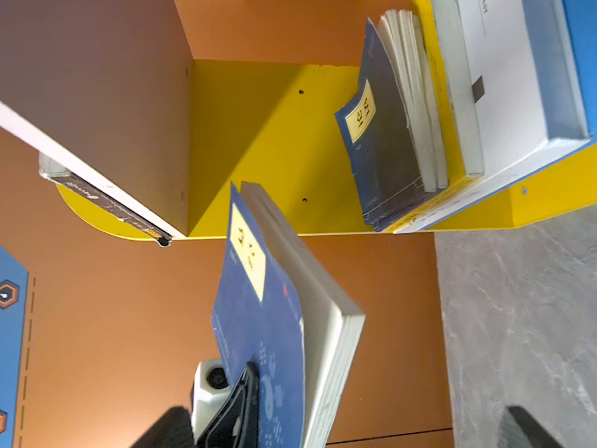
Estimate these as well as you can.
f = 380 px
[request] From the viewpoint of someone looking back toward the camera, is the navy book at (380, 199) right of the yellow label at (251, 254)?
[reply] no
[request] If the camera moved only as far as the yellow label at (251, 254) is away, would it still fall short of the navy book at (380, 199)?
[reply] yes
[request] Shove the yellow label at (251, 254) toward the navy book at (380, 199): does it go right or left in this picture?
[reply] right
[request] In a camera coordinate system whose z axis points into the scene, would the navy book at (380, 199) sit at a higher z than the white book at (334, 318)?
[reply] yes
